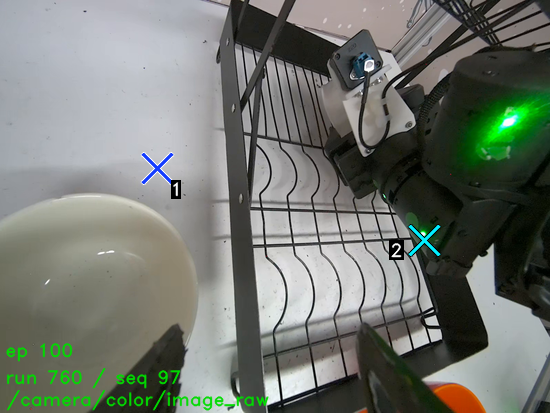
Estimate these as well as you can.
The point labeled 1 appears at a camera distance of 23.5 cm.
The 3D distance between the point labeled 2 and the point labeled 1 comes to 24.9 cm.
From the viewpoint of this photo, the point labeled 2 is 17.8 cm away.
